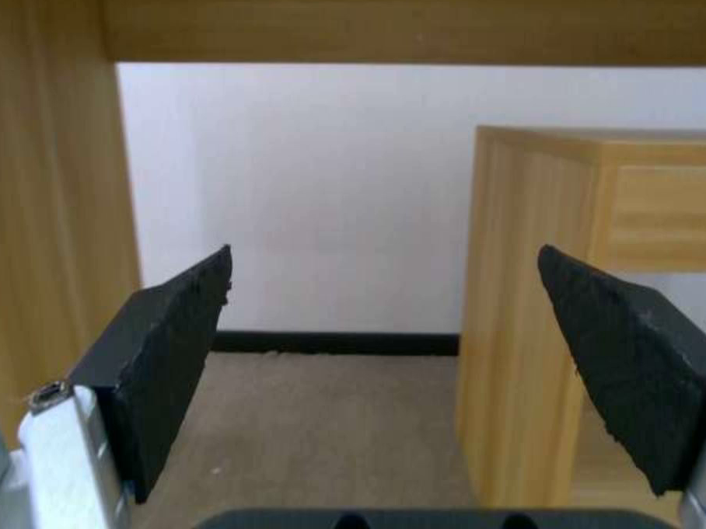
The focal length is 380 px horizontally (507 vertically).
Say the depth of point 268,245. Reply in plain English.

Measured from the camera, point 268,245 is 985 millimeters away.

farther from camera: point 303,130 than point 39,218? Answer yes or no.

Yes

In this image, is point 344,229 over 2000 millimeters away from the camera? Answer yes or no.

No

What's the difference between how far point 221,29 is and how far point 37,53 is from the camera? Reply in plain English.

The front-to-back separation from point 37,53 back to point 221,29 is 114 millimeters.

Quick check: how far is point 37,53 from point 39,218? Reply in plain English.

The distance separating point 37,53 and point 39,218 is roughly 158 millimeters.

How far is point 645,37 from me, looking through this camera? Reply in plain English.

From the viewpoint of this photo, point 645,37 is 593 millimeters away.

